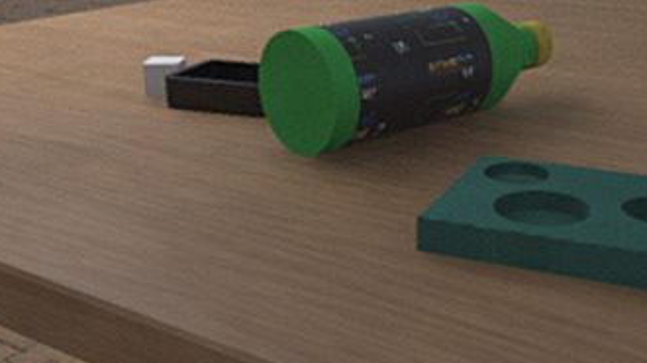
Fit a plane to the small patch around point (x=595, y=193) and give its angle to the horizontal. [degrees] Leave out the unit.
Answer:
1
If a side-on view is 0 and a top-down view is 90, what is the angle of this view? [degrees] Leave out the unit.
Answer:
20
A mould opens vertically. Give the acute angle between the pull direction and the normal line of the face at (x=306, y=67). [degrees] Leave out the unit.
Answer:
90
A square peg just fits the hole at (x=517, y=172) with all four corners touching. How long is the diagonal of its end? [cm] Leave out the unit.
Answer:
3.0
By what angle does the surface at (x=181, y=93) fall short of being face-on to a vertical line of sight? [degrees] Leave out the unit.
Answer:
90
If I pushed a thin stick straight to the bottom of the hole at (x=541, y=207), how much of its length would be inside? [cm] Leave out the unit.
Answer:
0.9
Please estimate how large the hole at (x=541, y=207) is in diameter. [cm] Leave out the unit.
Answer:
3.9
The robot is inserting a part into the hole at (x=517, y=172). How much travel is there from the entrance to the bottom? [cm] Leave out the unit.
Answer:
0.6
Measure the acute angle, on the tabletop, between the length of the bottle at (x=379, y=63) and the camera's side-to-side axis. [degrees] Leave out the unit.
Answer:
39
